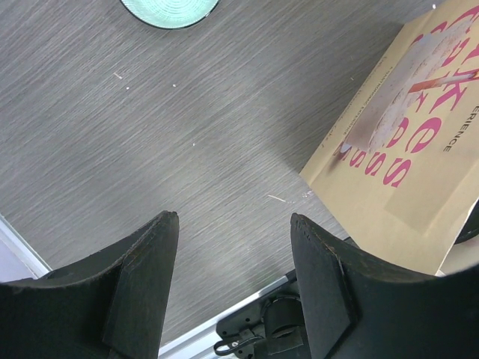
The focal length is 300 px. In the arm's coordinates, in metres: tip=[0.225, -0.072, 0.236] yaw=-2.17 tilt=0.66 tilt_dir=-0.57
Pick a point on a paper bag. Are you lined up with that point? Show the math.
Paper bag: at (393, 171)
Going straight down, the gripper lands at: (239, 157)
Offset right in the image: about 0.090 m
Offset up in the image: about 0.020 m (measured parallel to the ground, though from here the point appears below the landing spot)
Image right, in the arm's axes = (cos(yaw), sin(yaw)) = (cos(-2.17), sin(-2.17)) = (-0.564, -0.826)
Image up, in the arm's axes = (-sin(yaw), cos(yaw)) = (0.826, -0.564)
Move = offset right * image right + offset up * image up = 0.090 * (-0.564, -0.826) + 0.020 * (0.826, -0.564) = (-0.034, -0.086) m
Goal = tip + move = (0.225, -0.072) + (-0.034, -0.086) = (0.191, -0.158) m
Length of the move = sqrt((-0.034)^2 + (-0.086)^2) = 0.092 m
Lined up (within 0.02 m)? 0.092 >= 0.02, so no
